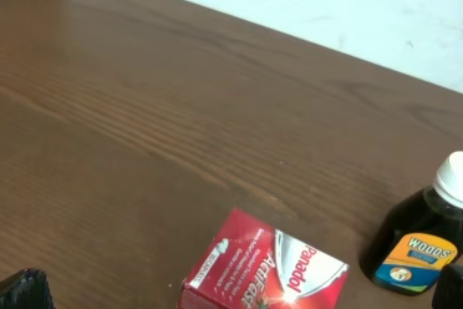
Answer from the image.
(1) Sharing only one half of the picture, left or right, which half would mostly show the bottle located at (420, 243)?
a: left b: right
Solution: b
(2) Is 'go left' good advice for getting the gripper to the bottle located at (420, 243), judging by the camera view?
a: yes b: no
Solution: b
